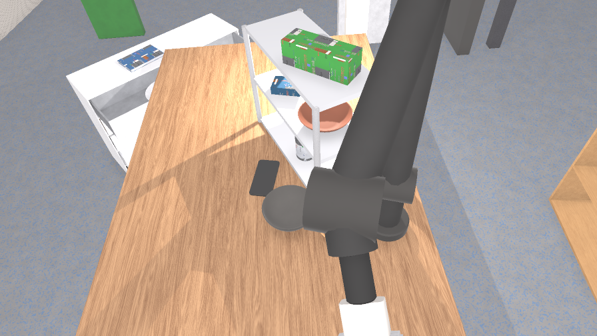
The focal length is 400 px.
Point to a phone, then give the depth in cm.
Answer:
(264, 177), 131.5 cm

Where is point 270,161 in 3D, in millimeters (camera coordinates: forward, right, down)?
(1362, -98, -22)

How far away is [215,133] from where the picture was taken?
58.49 inches

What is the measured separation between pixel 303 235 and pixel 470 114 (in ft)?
5.597

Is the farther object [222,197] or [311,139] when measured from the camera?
[222,197]

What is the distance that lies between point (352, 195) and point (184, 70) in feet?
4.773

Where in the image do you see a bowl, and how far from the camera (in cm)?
(284, 207), 123.3 cm

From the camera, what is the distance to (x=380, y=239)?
1135 millimetres

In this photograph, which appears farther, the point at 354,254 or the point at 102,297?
the point at 102,297

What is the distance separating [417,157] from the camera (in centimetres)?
220.2

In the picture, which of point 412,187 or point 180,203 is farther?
point 180,203

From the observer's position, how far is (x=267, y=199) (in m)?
1.211

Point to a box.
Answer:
[282,87]

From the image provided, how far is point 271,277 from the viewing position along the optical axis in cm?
108.4

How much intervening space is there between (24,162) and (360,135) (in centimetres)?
247.8

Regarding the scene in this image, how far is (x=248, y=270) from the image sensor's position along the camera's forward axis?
1.101 meters

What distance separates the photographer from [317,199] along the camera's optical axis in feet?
1.785

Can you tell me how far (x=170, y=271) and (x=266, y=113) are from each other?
2.310 feet

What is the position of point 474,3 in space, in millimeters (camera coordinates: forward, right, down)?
(2553, 1133, -1064)

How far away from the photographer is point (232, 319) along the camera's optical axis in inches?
39.84
